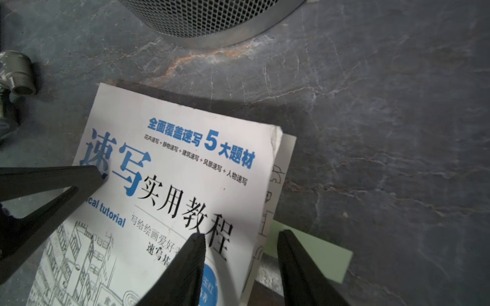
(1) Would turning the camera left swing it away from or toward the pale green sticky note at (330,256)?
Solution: away from
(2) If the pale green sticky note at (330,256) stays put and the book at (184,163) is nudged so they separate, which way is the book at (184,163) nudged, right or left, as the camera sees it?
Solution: left
